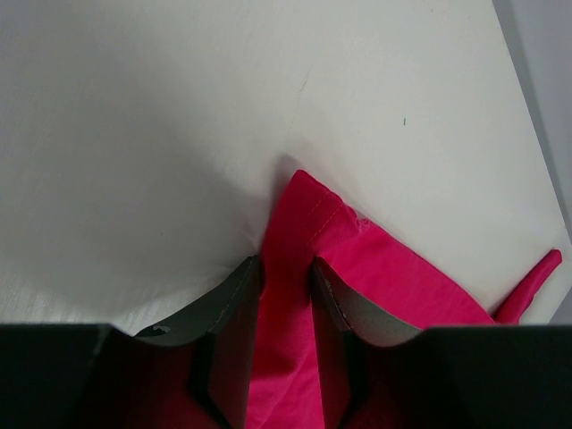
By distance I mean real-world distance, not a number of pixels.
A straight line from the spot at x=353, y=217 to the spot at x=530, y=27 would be 18.4 centimeters long.
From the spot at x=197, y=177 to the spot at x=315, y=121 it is 5.7 centimeters.
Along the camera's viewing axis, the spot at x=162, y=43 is 10.4 centimeters out.
